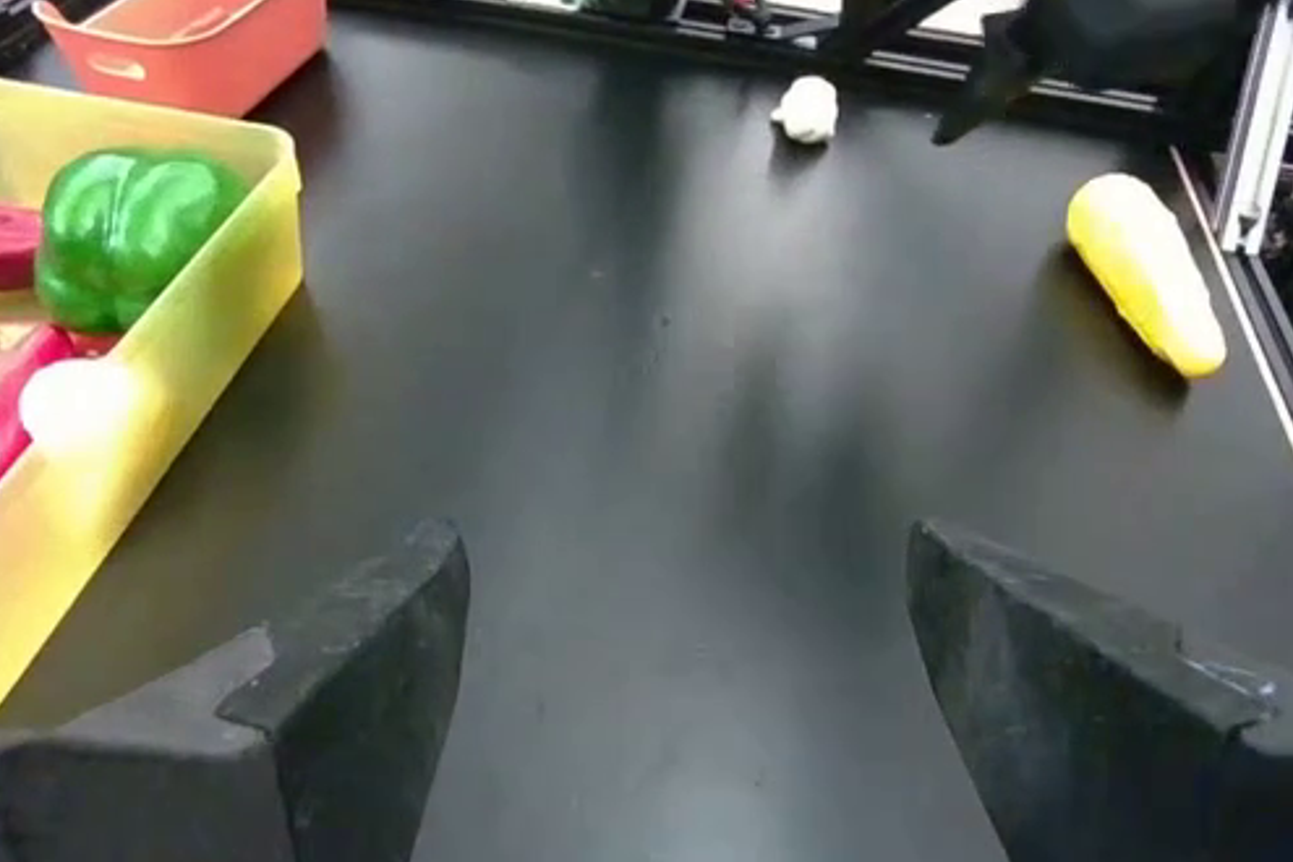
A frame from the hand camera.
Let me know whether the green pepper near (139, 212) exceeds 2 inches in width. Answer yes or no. Yes.
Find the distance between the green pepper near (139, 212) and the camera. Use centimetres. 30.9 centimetres.
